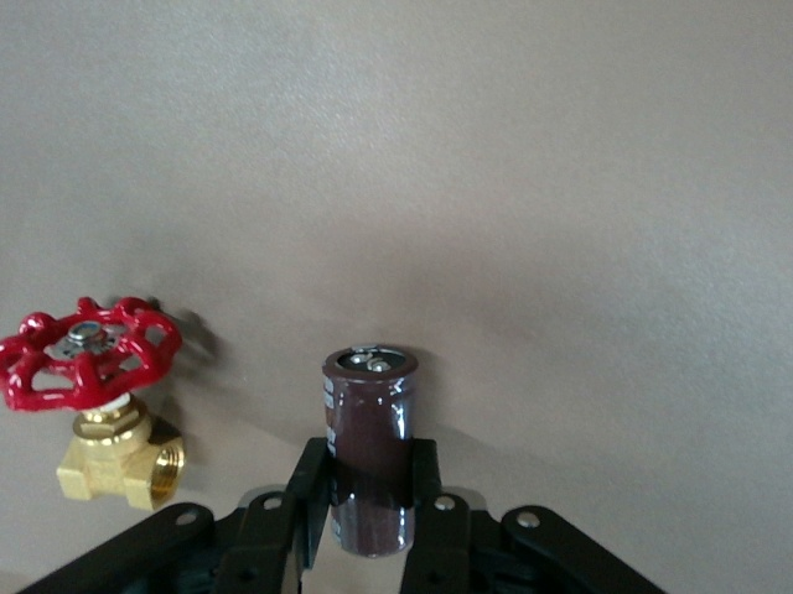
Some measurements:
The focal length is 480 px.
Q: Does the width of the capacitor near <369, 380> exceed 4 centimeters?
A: No.
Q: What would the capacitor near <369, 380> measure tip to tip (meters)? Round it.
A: 0.07 meters.
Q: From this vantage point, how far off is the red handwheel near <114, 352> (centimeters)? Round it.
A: 14 centimeters.
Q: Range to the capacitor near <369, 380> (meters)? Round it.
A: 0.14 meters.
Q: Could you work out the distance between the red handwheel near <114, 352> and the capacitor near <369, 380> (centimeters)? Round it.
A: 8 centimeters.
